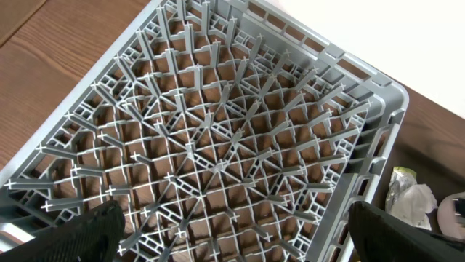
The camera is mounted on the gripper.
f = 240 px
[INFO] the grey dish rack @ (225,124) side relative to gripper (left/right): left
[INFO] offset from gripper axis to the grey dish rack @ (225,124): 2 cm to the left and 11 cm down
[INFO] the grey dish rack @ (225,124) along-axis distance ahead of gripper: 33 cm
